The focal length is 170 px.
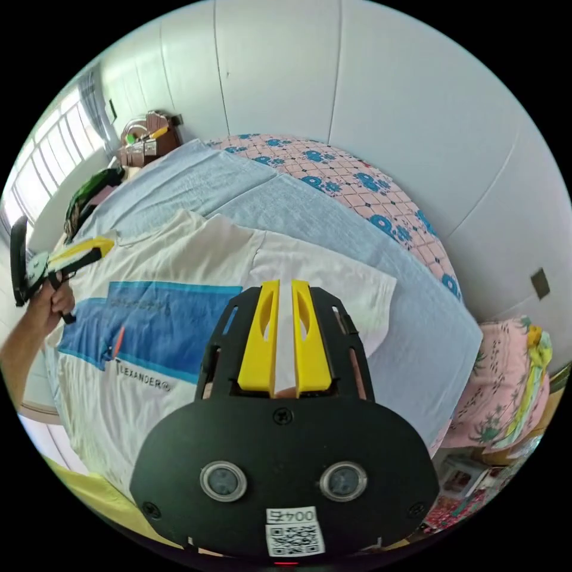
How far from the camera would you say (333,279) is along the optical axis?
24.1cm

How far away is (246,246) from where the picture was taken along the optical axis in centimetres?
25.7

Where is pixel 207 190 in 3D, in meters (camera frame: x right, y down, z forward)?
(-0.190, -0.247, 0.339)

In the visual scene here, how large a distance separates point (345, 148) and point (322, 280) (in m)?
0.580

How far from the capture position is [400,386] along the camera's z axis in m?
0.178

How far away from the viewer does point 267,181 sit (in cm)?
34.3

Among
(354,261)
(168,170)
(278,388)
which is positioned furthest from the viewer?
(168,170)

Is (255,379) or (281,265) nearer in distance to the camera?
(255,379)

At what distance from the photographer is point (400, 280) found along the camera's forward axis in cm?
24.0

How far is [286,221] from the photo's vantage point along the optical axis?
0.289 metres

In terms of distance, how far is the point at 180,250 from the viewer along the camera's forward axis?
25.8cm

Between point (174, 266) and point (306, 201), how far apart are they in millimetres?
281

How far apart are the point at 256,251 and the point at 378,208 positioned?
294 millimetres

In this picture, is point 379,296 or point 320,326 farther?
point 379,296

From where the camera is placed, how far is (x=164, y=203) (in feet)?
1.084

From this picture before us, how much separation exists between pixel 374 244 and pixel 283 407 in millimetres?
299

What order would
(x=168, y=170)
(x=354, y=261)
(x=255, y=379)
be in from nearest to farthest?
(x=255, y=379) < (x=354, y=261) < (x=168, y=170)

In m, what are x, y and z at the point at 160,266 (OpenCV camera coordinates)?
(-0.223, -0.045, 0.248)

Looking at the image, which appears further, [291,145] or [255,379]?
[291,145]

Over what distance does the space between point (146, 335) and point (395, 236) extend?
1.587ft

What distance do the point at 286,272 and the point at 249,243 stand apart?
77 millimetres

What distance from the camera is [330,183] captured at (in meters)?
0.353

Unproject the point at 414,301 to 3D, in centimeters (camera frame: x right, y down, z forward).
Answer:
(21.2, 1.6, 22.6)
